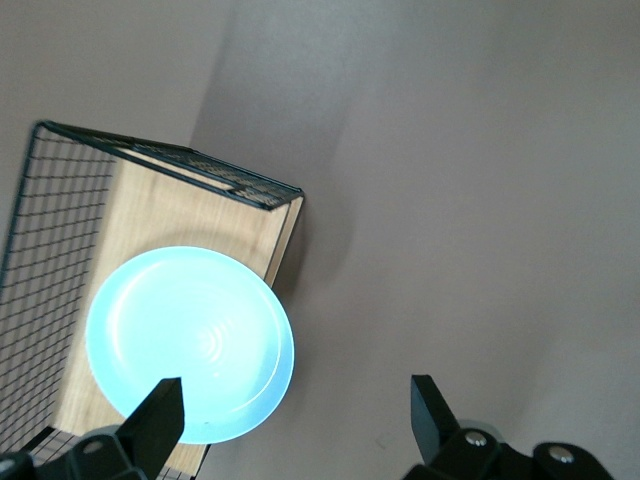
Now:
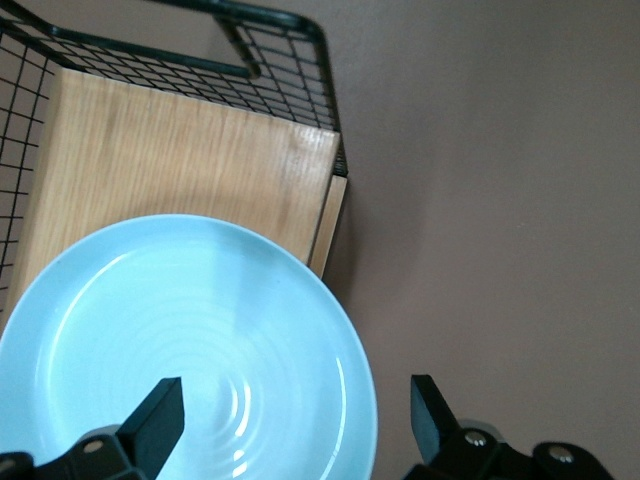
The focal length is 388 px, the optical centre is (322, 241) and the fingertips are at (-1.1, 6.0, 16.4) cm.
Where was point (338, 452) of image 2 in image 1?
[273, 373]
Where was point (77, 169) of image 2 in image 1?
[132, 207]
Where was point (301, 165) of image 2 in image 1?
[266, 221]
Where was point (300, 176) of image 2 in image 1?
[265, 227]
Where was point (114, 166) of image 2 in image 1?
[155, 208]
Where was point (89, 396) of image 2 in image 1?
[137, 336]
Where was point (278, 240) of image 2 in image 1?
[249, 261]
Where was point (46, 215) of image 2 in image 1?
[112, 232]
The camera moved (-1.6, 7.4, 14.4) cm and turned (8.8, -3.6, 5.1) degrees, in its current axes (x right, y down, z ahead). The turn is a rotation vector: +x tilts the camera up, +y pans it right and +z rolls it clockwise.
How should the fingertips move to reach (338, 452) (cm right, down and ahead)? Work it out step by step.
Match in image 1: (273, 373)
Lens distortion: small
Corrected for the turn = (273, 373) rotated by (-8.8, 3.6, -5.1) degrees = (311, 446)
Parallax in x = 311 − 338 = -27 px
Pixels from centre = 311 − 322 = -11 px
Depth = (focal length × move right − pixels from centre × move ahead) ÷ parallax = (388 × (-1.6) − (-11) × 14.4) ÷ (-27) = (-620.8 − (-158.4)) ÷ (-27) = -462.4 ÷ (-27) = 17.1 cm
Right of the camera = (x − centre x) × depth ÷ focal length = (338 − 322) × 17.1 ÷ 388 = 0.7 cm
Down from the camera = (y − centre y) × depth ÷ focal length = (452 − 241) × 17.1 ÷ 388 = 9.3 cm
From the fingertips = (right, down, depth) − fingertips = (0.7, 9.3, 17.1) − (-1.1, 6.0, 16.4) = (1.8, 3.3, 0.7) cm
Between the fingers? no
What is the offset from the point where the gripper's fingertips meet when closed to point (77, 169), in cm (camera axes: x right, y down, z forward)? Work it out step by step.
Match in image 1: (132, 207)
Lens distortion: small
Corrected for the turn = (132, 207) rotated by (-8.8, 3.6, -5.1) degrees = (162, 282)
Parallax in y = 282 − 169 = 113 px
Pixels from centre = 282 − 241 = 41 px
Depth = (focal length × move down − pixels from centre × move ahead) ÷ parallax = (388 × 7.4 − 41 × 14.4) ÷ 113 = (2871.2 − 590.4) ÷ 113 = 2280.8 ÷ 113 = 20.2 cm
Right of the camera ≈ -12.9 cm
Down from the camera ≈ -3.8 cm
From the fingertips = (right, down, depth) − fingertips = (-12.9, -3.8, 20.2) − (-1.1, 6.0, 16.4) = (-11.8, -9.8, 3.8) cm
Between the fingers? no
